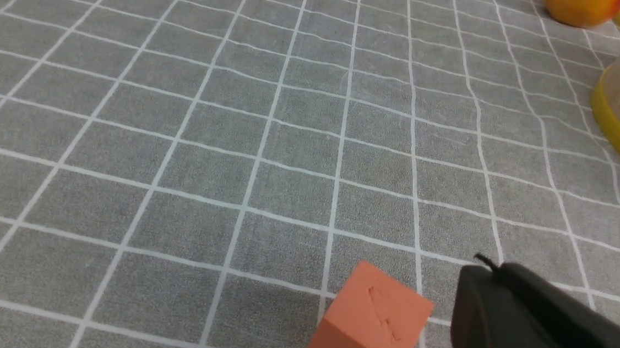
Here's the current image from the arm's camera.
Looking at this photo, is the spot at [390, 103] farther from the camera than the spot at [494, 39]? Nope.
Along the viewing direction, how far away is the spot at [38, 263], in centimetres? 21.4
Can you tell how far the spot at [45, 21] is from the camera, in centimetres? 33.8
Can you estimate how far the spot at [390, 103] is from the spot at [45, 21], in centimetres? 24.6
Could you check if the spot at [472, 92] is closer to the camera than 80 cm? Yep.
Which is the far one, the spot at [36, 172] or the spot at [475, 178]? spot at [475, 178]
